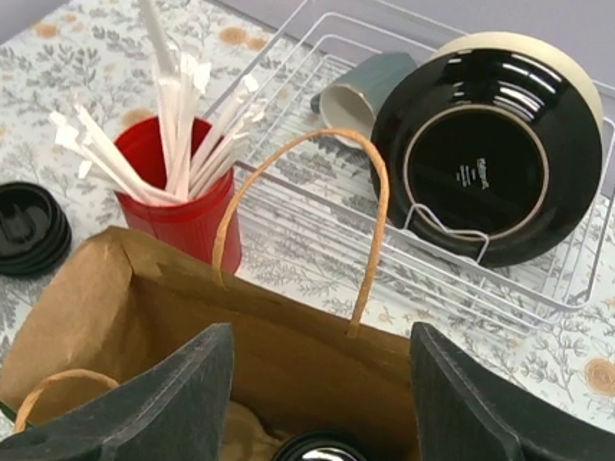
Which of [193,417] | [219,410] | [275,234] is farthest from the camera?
[275,234]

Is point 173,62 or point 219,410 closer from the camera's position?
point 219,410

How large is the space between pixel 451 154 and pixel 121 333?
0.345m

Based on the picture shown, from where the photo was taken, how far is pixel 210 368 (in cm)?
12.0

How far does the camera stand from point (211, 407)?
121mm

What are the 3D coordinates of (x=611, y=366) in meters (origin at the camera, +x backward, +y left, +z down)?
(-0.560, -0.313, 0.140)

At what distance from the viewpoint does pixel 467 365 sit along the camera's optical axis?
0.109 m

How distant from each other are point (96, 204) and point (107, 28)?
315mm

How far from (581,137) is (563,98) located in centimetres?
3.8

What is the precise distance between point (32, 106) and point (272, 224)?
35.2cm

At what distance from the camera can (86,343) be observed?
0.997 ft

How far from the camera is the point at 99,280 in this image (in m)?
0.312

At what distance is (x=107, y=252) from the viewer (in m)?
0.316

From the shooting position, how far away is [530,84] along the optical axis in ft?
1.626

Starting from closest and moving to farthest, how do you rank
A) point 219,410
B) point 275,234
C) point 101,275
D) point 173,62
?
point 219,410 → point 101,275 → point 173,62 → point 275,234

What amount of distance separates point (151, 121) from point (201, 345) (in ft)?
1.405

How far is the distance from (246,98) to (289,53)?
360mm

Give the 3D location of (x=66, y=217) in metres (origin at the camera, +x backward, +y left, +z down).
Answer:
(-0.593, 0.249, -0.013)

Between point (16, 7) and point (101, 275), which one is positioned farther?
point (16, 7)

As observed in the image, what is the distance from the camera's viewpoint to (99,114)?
0.727m

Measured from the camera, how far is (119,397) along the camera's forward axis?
9.5cm

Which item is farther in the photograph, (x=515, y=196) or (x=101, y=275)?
(x=515, y=196)

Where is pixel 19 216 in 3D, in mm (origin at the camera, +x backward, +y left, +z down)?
(-582, 293, -14)
